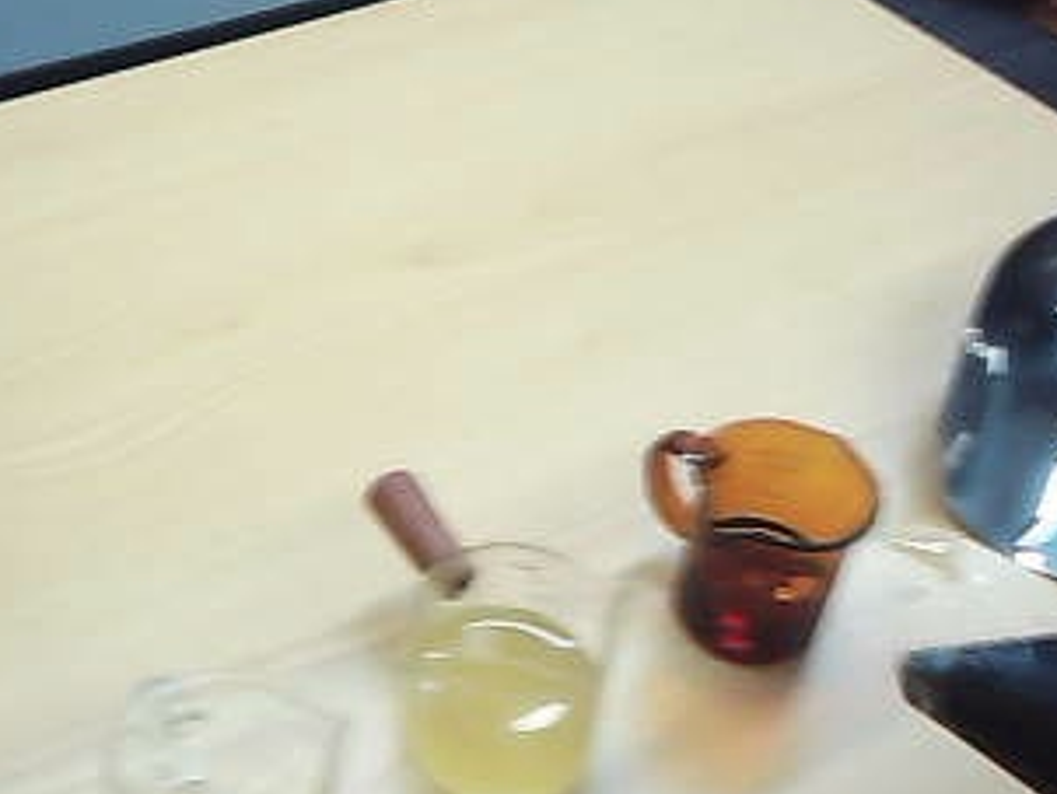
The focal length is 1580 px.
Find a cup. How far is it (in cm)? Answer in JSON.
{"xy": [764, 498], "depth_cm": 51.0}
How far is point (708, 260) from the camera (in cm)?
68.9
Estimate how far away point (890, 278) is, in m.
0.69
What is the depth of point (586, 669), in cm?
49.6
